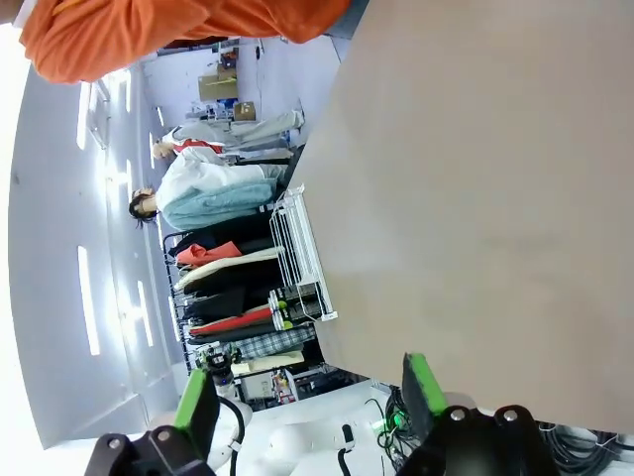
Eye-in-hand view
From where the camera is, is pixel x=393, y=414 the more distant one compared to the bare table near x=475, y=198?

yes

How far is the bare table near x=475, y=198 to pixel x=583, y=392?

24.2 centimetres

Hey, which is nearer the camera, pixel x=343, y=255 or pixel x=243, y=262?

pixel x=343, y=255

Depth reading at pixel x=583, y=392?

24.9 centimetres

